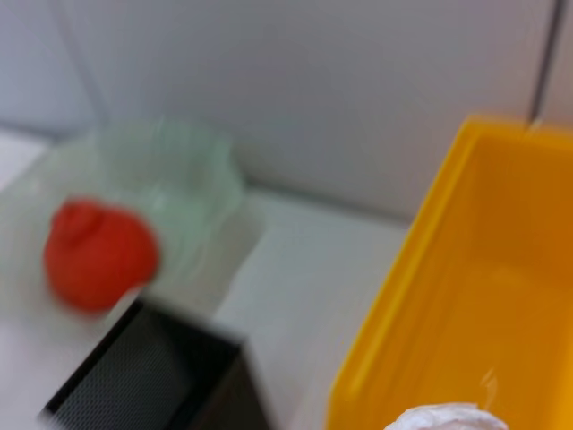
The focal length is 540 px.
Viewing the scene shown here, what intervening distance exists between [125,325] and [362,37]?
235 millimetres

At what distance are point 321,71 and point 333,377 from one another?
216mm

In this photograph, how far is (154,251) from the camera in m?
0.455

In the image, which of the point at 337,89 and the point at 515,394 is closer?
the point at 515,394

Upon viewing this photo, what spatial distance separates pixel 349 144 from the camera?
43.1 cm

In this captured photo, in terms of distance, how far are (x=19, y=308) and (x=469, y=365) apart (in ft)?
1.154

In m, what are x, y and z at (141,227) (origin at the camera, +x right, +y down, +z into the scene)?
(-0.125, 0.010, 0.447)

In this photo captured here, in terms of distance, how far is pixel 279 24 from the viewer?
1.258 feet

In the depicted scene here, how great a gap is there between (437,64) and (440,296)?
0.496 ft

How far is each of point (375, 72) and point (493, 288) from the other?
0.179 metres

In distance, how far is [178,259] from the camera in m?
0.467

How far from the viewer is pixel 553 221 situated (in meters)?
0.374

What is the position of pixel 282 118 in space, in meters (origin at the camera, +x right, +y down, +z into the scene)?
(-0.008, -0.079, 0.440)

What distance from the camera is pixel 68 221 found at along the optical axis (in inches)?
16.00

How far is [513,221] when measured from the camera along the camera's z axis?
38.8 centimetres

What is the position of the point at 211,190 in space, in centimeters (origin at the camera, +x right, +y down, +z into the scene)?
(-7.1, -2.3, 47.9)

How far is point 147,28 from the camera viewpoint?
43.5 centimetres

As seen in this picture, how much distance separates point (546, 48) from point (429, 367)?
212mm

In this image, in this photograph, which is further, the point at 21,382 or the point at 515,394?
the point at 21,382

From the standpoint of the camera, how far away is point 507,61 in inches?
13.22

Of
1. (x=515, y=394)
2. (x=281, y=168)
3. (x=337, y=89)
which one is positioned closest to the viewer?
(x=515, y=394)

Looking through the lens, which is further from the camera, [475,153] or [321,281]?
[321,281]

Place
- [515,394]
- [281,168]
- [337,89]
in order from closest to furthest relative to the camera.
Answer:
[515,394] → [337,89] → [281,168]
